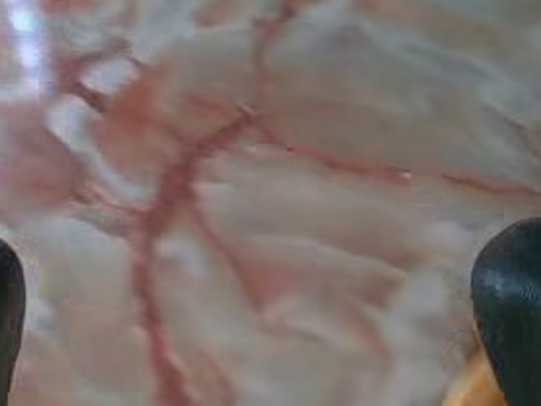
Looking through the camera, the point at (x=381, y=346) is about 29.0 centimetres away.
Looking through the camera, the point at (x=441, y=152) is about 35.9 centimetres away.
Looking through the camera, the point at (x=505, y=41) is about 41.4 centimetres away.
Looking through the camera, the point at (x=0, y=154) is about 33.4 centimetres away.
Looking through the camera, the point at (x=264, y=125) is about 36.0 centimetres away.
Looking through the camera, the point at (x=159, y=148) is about 34.5 centimetres away.
